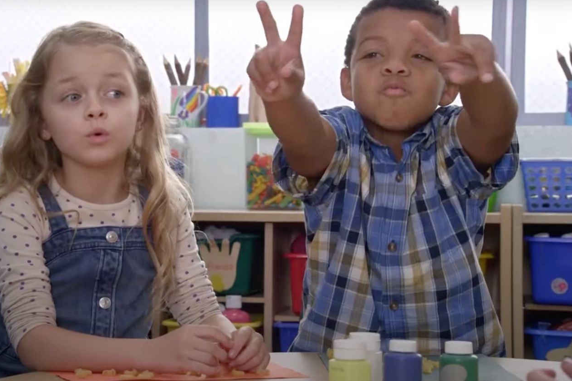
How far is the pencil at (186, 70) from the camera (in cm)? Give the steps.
Opposite edges: (188, 59), (184, 84)
Actual size parallel to the image plane ~ 8.5 cm
Apparent size = sqrt((188 - 184)**2 + (84 - 59)**2) = 25 px
Focal length ~ 890 px
Distance = focal length * actual size / apparent size = 890 * 8.5 / 25 = 302.6 cm
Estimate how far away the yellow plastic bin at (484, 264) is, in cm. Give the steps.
Opposite edges: (492, 252), (482, 272)
Actual size parallel to the image plane ~ 6.2 cm
Apparent size = sqrt((492 - 482)**2 + (272 - 252)**2) = 22 px
Distance = focal length * actual size / apparent size = 890 * 6.2 / 22 = 250.8 cm
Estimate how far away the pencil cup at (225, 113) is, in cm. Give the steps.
Opposite edges: (206, 115), (239, 115)
Actual size parallel to the image plane ~ 10.7 cm
Apparent size = 239 - 206 = 33 px
Distance = focal length * actual size / apparent size = 890 * 10.7 / 33 = 288.6 cm
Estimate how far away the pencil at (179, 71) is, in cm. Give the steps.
Opposite edges: (174, 54), (185, 85)
Actual size parallel to the image plane ~ 10.7 cm
Apparent size = sqrt((185 - 174)**2 + (85 - 54)**2) = 33 px
Distance = focal length * actual size / apparent size = 890 * 10.7 / 33 = 288.6 cm
